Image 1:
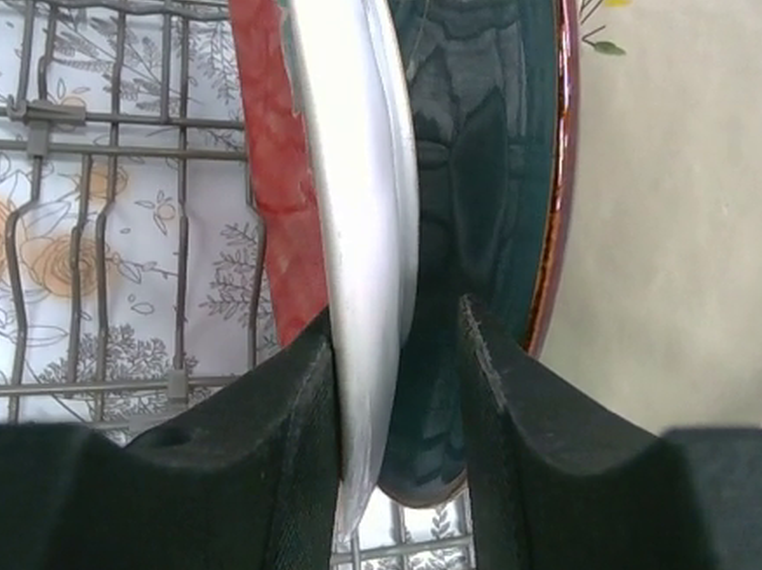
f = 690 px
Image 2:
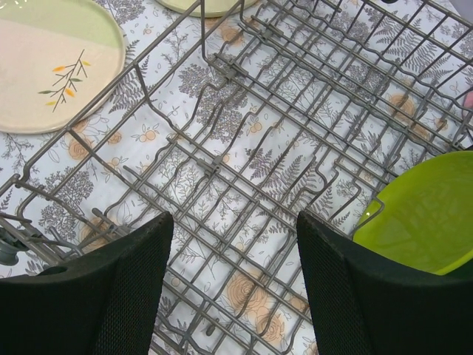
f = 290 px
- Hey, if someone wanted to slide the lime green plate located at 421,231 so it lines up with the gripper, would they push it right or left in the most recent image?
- Left
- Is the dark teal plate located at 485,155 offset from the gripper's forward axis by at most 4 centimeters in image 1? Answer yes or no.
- Yes
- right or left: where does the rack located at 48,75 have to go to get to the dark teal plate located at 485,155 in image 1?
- Right
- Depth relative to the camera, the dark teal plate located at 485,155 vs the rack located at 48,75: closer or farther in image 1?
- Closer
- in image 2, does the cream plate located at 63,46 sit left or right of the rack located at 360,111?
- Left
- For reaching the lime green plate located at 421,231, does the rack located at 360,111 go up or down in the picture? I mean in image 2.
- Down
